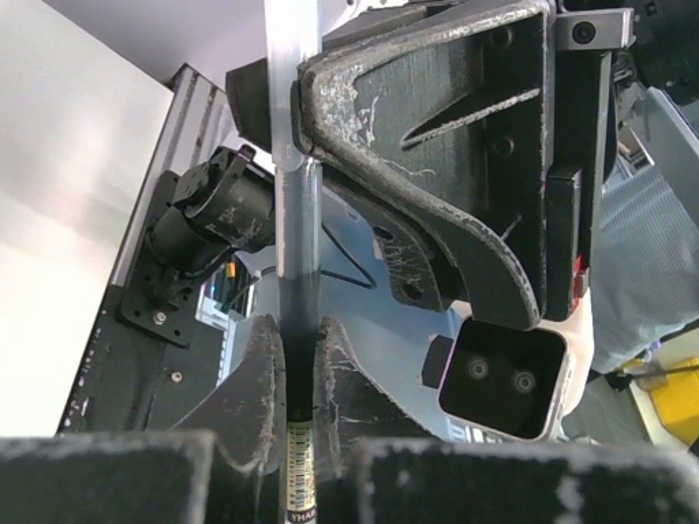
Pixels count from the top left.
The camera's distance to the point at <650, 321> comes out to 1265 mm.
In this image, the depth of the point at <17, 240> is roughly 457 mm.
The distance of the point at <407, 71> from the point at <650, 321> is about 1297 mm.
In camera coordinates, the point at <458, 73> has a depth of 152 mm.
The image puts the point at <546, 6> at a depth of 154 mm.
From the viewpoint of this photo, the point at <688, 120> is 1208 mm away.
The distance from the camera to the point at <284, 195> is 121 mm.
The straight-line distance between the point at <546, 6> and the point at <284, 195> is 89 mm.
